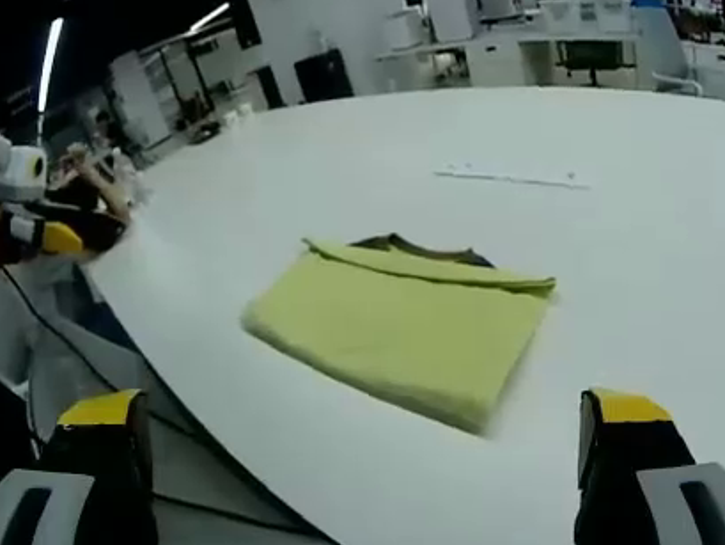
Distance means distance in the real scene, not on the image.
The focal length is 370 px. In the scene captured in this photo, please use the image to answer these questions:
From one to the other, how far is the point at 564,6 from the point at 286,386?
8.220ft

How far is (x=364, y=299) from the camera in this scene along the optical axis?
1.531ft

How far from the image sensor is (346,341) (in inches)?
16.52

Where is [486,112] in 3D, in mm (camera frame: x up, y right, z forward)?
(413, 328, 883)

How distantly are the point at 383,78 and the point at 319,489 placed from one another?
332.4 cm

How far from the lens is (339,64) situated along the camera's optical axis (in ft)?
9.012

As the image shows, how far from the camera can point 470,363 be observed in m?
0.348

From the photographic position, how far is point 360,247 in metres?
0.553

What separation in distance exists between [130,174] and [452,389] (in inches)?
48.54

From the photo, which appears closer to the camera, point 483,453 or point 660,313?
point 483,453

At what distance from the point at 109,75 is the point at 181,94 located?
134.5cm

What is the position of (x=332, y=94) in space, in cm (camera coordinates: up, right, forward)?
(143.8, -24.9, 281.1)

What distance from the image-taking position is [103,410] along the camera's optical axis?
0.277ft

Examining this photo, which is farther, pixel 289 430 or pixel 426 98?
pixel 426 98

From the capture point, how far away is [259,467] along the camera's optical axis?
31.9 centimetres

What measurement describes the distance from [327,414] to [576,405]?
0.234 meters

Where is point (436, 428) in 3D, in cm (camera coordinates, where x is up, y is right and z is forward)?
(-13.9, 6.5, 30.8)

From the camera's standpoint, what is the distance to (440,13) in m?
2.129

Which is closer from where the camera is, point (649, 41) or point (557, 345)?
point (557, 345)

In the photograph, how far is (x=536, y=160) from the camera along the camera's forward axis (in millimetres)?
617

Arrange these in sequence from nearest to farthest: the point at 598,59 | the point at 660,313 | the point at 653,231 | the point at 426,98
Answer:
the point at 660,313 → the point at 653,231 → the point at 426,98 → the point at 598,59

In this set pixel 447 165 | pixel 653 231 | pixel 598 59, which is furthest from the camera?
pixel 598 59

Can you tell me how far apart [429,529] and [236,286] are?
18.00 inches
